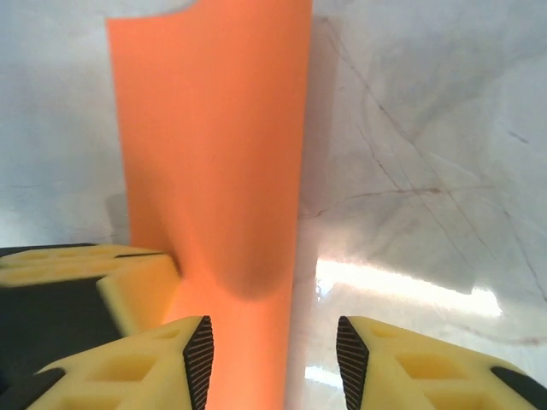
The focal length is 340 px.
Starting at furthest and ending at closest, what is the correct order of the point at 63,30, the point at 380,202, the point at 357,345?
1. the point at 63,30
2. the point at 380,202
3. the point at 357,345

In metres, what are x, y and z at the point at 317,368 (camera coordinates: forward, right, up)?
(0.136, 0.020, -0.066)

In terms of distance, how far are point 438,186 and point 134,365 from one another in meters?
0.091

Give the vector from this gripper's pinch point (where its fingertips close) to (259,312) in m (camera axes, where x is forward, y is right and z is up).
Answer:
(0.042, -0.006, -0.007)

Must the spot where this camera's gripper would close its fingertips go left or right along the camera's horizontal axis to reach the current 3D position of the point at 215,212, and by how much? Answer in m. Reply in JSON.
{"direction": "left", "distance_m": 0.022}

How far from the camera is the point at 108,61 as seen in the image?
0.129m

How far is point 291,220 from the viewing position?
11.8 centimetres

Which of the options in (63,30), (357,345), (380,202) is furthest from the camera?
(63,30)

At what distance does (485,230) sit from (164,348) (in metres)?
0.091

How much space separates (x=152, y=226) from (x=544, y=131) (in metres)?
0.139

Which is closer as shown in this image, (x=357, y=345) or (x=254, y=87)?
(x=357, y=345)

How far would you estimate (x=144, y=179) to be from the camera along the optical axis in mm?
141

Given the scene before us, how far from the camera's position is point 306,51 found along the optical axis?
99 mm

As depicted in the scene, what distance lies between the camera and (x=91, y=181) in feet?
0.508

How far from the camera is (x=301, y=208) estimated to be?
116 mm

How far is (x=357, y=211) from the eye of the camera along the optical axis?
109 millimetres

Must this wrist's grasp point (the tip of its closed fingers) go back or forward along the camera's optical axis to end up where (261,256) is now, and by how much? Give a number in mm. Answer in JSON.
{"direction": "forward", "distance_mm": 33}

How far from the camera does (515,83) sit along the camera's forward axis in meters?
0.082

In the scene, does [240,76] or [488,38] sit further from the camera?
[240,76]

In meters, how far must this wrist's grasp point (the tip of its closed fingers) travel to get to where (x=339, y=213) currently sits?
0.043

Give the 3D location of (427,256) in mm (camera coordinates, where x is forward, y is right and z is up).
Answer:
(104, 49, -16)

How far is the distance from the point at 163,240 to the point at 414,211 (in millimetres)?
103

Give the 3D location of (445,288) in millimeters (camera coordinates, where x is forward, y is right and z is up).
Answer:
(105, 55, -26)

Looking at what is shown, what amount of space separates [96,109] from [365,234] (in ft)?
0.391

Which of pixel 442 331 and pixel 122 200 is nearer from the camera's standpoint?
pixel 442 331

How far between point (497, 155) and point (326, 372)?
10.0 centimetres

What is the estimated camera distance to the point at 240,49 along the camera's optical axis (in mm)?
106
